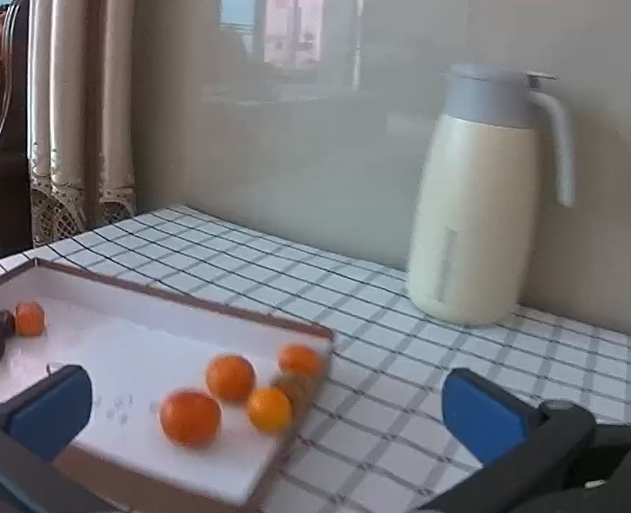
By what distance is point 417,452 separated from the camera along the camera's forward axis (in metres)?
0.383

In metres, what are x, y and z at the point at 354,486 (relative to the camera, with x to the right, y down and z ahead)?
(0.028, 0.157, 0.348)

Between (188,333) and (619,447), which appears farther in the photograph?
(188,333)

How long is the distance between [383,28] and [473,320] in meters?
0.373

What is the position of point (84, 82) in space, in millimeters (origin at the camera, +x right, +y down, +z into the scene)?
(-376, -287, 803)

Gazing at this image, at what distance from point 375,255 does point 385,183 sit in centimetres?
10.1

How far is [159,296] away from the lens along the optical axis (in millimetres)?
493

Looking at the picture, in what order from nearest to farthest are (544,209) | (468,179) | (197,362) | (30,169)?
(197,362) < (468,179) < (544,209) < (30,169)

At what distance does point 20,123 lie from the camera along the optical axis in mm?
884

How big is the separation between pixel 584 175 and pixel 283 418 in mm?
433

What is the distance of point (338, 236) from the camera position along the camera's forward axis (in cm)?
75.5

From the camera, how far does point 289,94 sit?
0.740m

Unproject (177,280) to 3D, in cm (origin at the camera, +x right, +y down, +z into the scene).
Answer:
(-16.0, 2.8, 61.8)

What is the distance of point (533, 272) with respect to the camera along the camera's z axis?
0.625m

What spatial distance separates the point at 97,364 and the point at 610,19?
633mm

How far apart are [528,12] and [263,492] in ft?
1.831

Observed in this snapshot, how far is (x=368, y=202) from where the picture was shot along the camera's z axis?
2.361ft

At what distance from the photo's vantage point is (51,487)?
0.061 meters

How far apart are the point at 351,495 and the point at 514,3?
53.9cm

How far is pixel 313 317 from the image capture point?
0.569 metres

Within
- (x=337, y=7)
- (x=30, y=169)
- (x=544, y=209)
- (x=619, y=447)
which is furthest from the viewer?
(x=30, y=169)

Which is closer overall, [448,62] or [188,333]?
[188,333]
